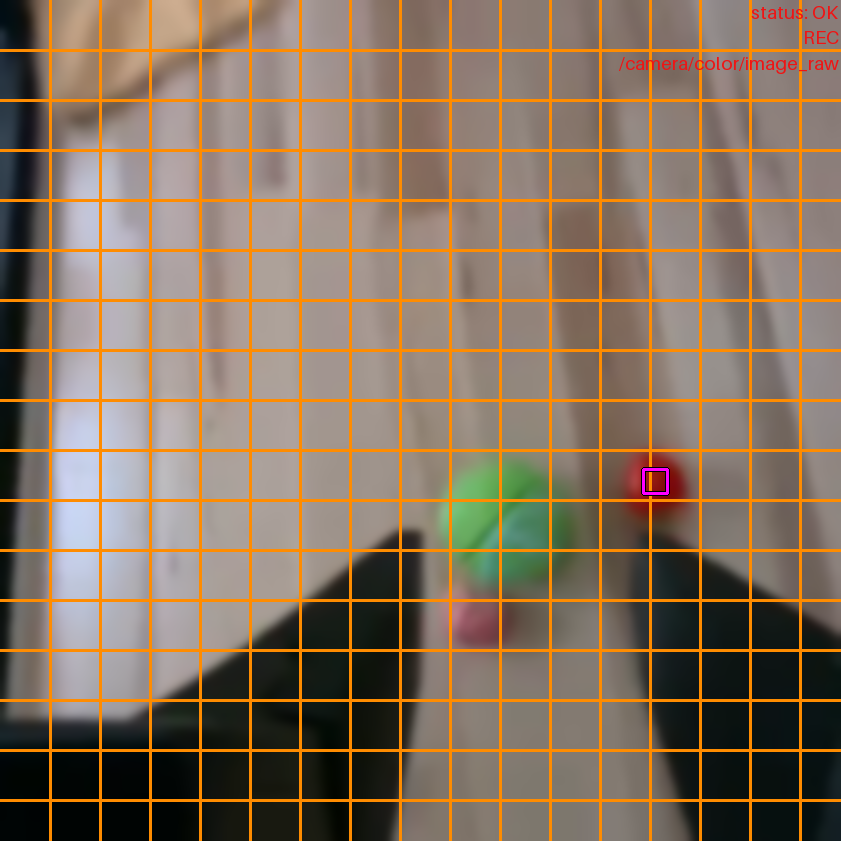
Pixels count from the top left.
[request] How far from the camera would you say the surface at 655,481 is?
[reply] 29.4 centimetres.
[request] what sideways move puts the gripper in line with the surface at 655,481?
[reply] Right 5.9 centimetres.
